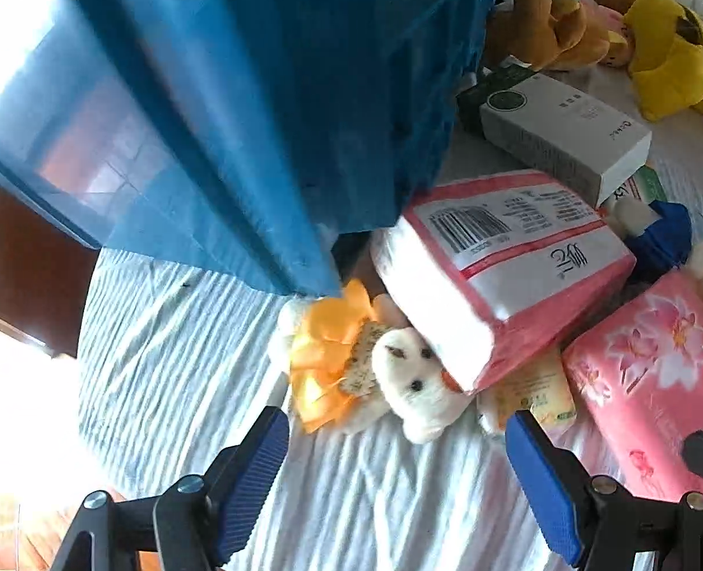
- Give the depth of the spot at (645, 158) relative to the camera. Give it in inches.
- 7.3 in
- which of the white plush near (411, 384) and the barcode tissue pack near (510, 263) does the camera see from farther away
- the white plush
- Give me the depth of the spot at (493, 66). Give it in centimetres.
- 26.4 cm
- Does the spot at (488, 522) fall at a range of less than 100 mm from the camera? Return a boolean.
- false
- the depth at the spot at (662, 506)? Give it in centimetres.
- 4.9 cm
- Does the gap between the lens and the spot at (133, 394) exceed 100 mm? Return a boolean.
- true
